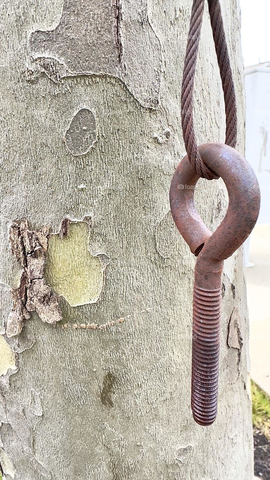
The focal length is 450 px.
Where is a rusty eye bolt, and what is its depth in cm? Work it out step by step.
Pixel: (212, 258)
Opposite edges: (200, 423), (219, 143)
Size in the image = sqrt((219 - 200)^2 + (423 - 143)^2) = 281 px
True size: about 14.9 cm
Distance from the camera = focal length * true size / size in the image = 450 * 14.9 / 281 = 23.9 cm
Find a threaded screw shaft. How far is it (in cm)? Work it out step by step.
Pixel: (205, 354)
Opposite edges: (203, 424), (206, 290)
Size in the image = sqrt((206 - 203)^2 + (424 - 290)^2) = 134 px
True size: about 7.3 cm
Distance from the camera = focal length * true size / size in the image = 450 * 7.3 / 134 = 24.5 cm
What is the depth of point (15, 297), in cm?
30.7
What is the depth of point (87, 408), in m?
0.316
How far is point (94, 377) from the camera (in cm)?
31.1
